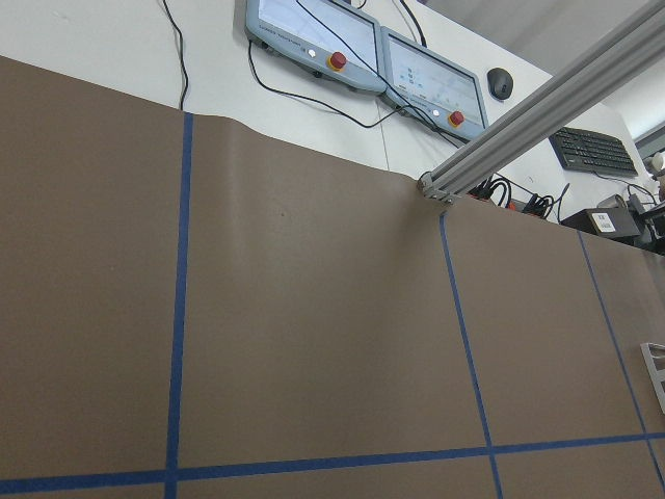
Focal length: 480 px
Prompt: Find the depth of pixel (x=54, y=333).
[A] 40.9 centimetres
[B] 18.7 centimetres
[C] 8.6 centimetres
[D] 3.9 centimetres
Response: A

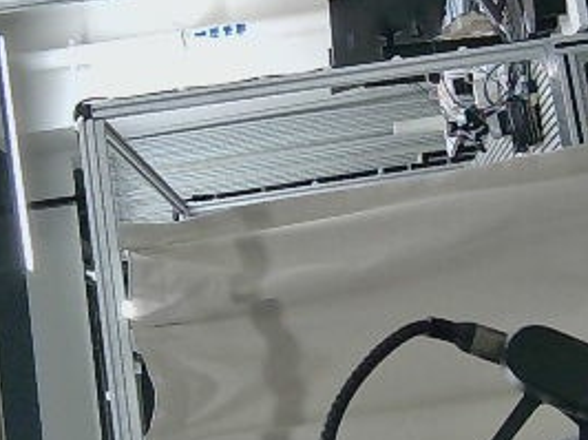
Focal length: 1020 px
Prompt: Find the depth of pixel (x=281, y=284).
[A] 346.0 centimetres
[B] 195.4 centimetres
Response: B

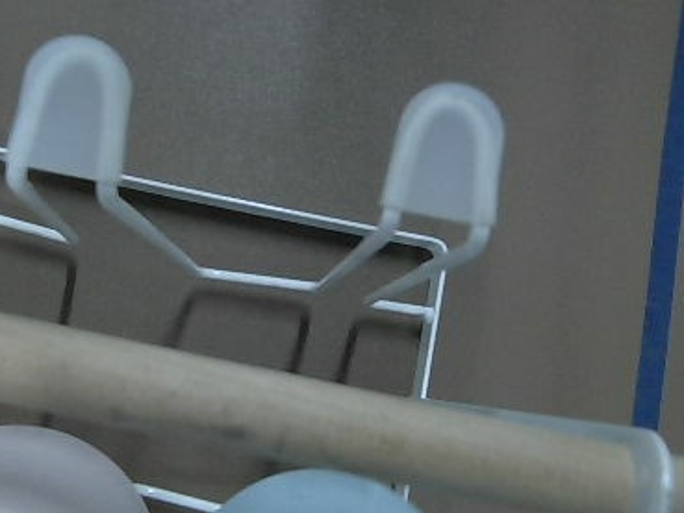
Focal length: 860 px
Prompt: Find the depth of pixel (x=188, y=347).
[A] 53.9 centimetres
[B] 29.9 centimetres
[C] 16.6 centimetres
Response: B

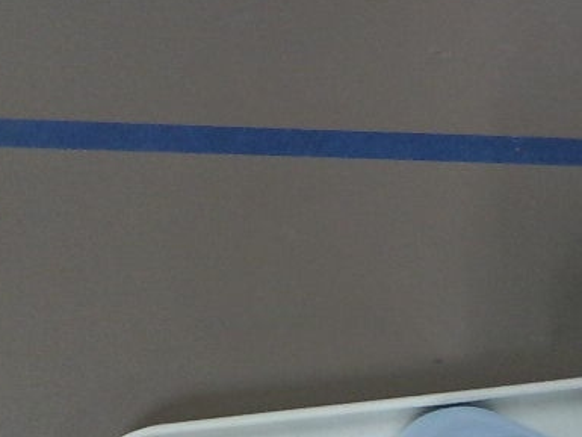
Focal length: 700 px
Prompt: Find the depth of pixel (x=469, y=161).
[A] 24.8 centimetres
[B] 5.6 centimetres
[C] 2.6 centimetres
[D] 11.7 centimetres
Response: A

